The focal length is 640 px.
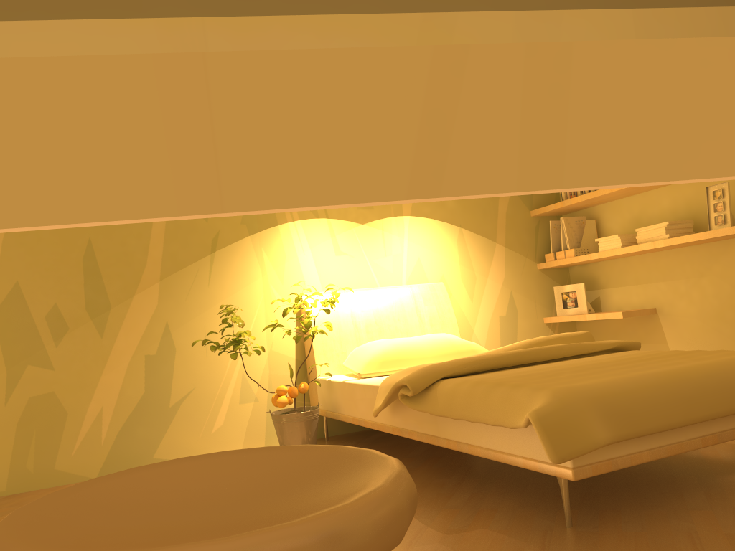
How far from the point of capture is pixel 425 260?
171 inches

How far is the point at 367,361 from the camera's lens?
3399 mm

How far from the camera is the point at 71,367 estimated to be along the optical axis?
3377 mm

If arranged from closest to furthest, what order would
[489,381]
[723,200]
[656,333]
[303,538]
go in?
[303,538] → [489,381] → [723,200] → [656,333]

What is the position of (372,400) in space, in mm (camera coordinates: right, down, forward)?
(22, 592, 3006)

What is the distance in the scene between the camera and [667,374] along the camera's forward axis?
6.50ft

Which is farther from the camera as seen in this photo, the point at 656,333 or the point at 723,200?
the point at 656,333

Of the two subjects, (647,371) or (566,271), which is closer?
(647,371)

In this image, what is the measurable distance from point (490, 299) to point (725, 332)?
1.47 m

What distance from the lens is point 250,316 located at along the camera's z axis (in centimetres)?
380

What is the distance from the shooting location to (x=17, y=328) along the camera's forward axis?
329 centimetres

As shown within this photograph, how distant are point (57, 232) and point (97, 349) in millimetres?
669

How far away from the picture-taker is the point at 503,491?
7.74ft

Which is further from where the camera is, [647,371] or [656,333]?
[656,333]

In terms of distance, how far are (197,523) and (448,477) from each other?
227cm

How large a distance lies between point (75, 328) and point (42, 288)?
0.27 meters

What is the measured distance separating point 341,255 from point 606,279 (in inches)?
75.7

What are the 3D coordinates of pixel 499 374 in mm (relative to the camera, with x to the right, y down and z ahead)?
(512, 382, 2461)

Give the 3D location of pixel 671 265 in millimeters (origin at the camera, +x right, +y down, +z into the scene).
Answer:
(1922, -61, 4025)

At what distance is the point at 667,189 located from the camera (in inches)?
158

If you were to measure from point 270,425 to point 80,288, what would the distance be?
132 cm

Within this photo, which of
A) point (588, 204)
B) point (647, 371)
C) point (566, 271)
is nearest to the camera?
point (647, 371)

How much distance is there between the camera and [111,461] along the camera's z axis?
3.41m
